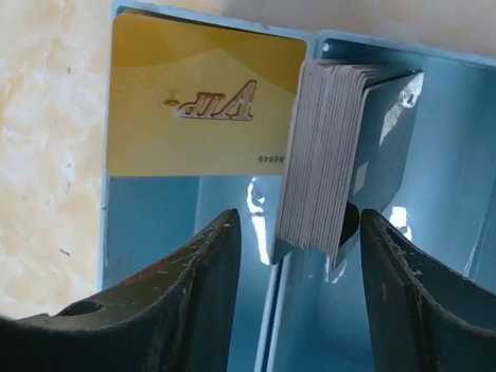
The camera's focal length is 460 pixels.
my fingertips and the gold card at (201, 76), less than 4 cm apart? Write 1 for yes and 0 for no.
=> 0
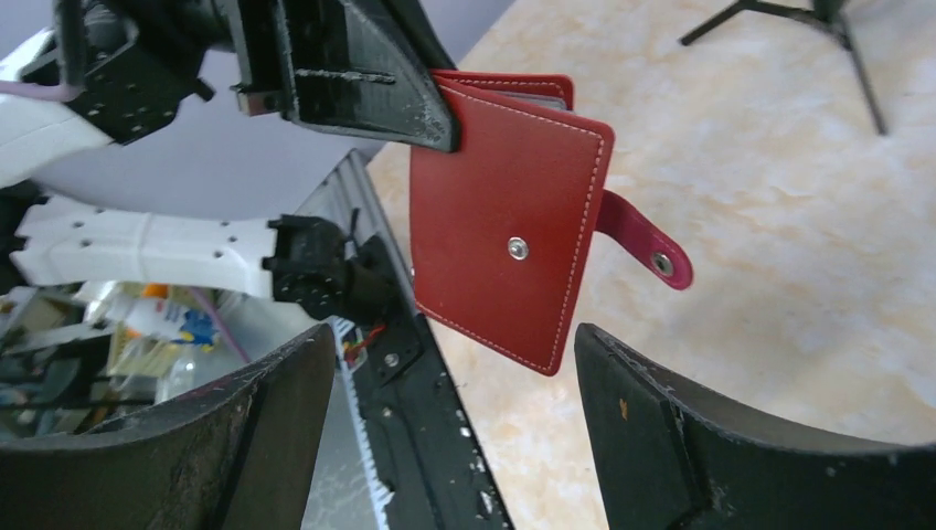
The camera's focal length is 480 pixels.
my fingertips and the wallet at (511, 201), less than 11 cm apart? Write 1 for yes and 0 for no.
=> 1
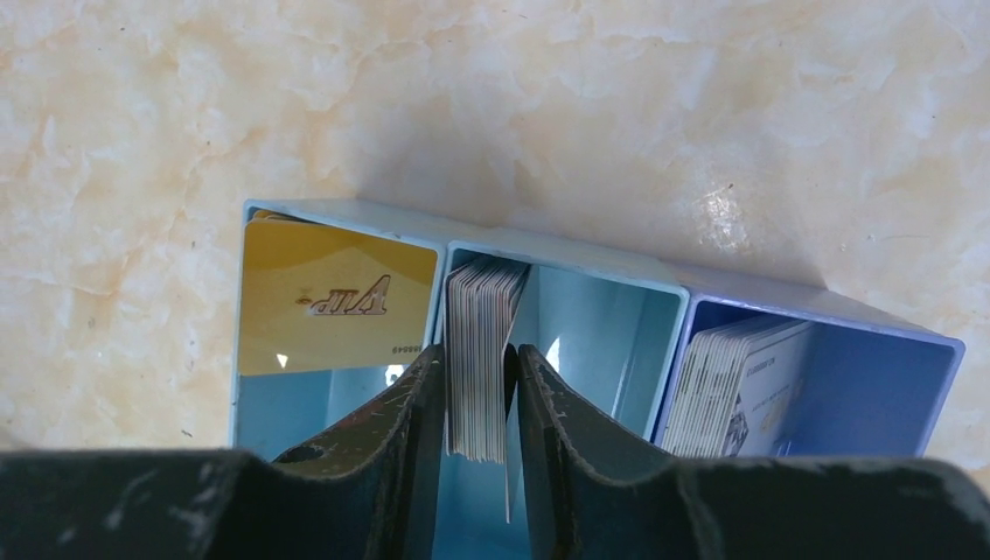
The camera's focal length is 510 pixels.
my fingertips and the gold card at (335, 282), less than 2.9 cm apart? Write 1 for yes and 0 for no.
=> 0
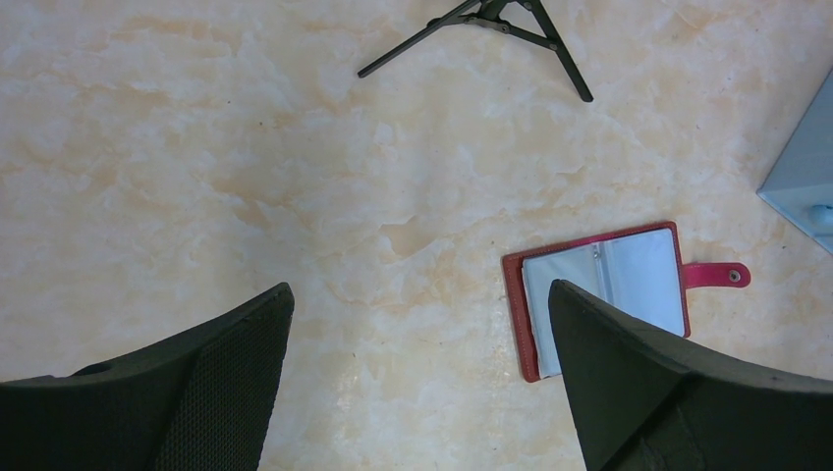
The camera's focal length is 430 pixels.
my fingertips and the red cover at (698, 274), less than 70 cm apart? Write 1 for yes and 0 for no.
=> 1
